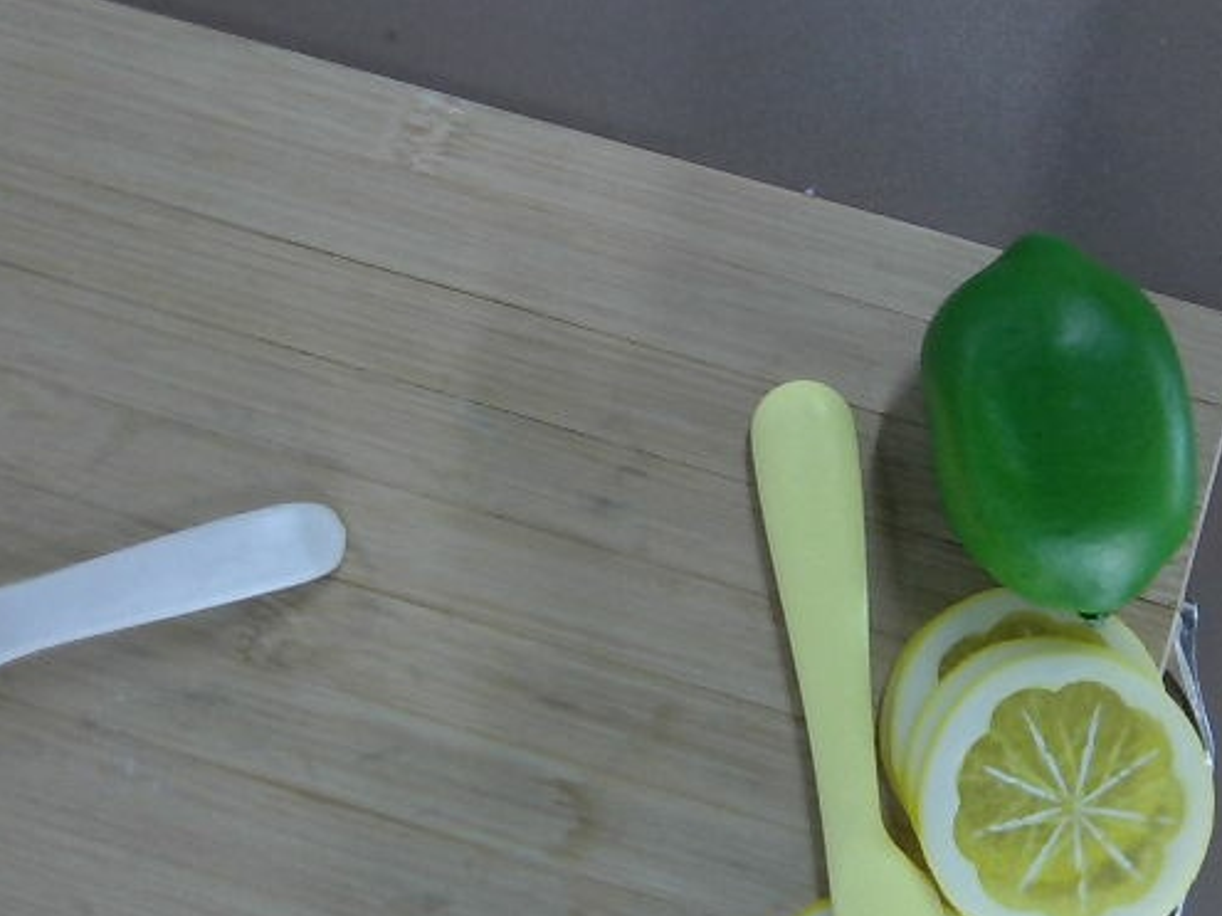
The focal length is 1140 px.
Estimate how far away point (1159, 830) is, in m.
0.23
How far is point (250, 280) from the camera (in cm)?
25.5
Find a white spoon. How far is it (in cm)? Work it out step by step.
Location: (149, 583)
Endpoints: (144, 542), (165, 618)
Span in the image = √((165 - 144)² + (618 - 542)²) = 79 px
True span ≈ 1.6 cm
Distance from the camera = focal length × true span / span in the image = 1140 × 1.6 / 79 = 23.1 cm
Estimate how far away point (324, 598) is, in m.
0.25
